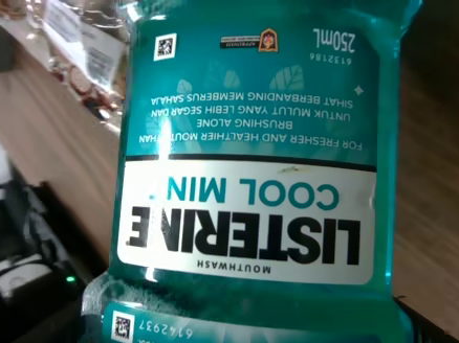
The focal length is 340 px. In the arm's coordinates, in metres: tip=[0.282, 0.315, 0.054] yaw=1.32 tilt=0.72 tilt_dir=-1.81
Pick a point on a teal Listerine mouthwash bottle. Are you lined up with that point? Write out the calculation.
Teal Listerine mouthwash bottle: pixel (254, 188)
Where the gripper would land if lowered vertically: (346, 222)
Gap right in the image ≈ 0.008 m, ignoring height (the point only appears left of the landing spot because of the viewpoint)
Gap up in the image ≈ 0.042 m
Image right, in the arm's axes = (cos(yaw), sin(yaw)) = (cos(1.32), sin(1.32)) = (0.248, 0.969)
Image up, in the arm's axes = (-sin(yaw), cos(yaw)) = (-0.969, 0.248)
Move = gap right · image right + gap up · image up = 0.008 · (0.248, 0.969) + 0.042 · (-0.969, 0.248) = (-0.039, 0.018) m
New position = tip + move = (0.282, 0.315) + (-0.039, 0.018) = (0.243, 0.333) m
Length of the move = √((-0.039)² + 0.018²) = 0.043 m
Lined up (within 0.02 m)? 0.043 ≥ 0.02, so no
